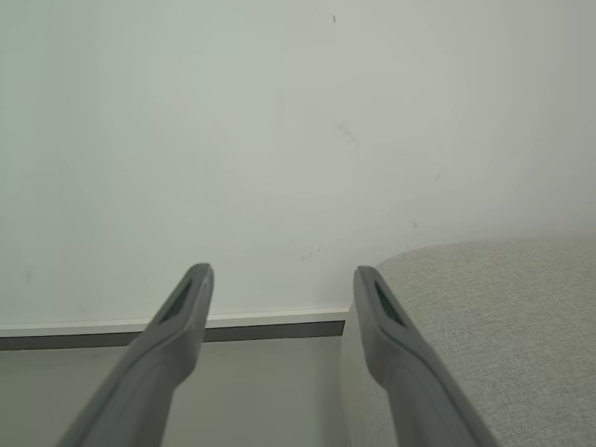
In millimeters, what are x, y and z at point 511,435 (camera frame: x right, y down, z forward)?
(133, 131, 211)

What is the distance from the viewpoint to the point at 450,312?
12.43 inches

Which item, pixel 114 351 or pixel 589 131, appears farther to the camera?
pixel 114 351

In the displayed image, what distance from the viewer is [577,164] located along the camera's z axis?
0.62m

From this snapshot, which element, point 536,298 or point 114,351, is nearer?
point 536,298

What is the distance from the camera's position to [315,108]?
575 mm

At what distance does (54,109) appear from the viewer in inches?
22.02

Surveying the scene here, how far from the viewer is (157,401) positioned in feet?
0.23

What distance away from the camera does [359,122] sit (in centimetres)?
58.6

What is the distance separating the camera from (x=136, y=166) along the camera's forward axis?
1.976 feet

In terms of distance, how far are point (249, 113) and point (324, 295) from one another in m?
0.38

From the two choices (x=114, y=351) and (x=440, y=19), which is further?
(x=114, y=351)

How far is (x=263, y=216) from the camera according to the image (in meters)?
0.65

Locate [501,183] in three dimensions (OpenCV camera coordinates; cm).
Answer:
(35.3, -7.0, 63.5)

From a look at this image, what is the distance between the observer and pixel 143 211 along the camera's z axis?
0.64 m

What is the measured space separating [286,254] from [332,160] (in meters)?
0.20

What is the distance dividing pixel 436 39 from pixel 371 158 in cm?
19.0

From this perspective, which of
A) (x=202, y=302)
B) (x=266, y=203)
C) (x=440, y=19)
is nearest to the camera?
(x=202, y=302)

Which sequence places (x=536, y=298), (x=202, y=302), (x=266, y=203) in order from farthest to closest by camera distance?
(x=266, y=203)
(x=536, y=298)
(x=202, y=302)

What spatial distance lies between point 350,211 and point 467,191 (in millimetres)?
207

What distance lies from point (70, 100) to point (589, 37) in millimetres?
786

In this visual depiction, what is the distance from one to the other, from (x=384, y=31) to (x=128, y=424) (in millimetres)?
586

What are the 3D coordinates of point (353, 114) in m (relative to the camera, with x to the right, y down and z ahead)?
(0.085, -0.170, 0.581)
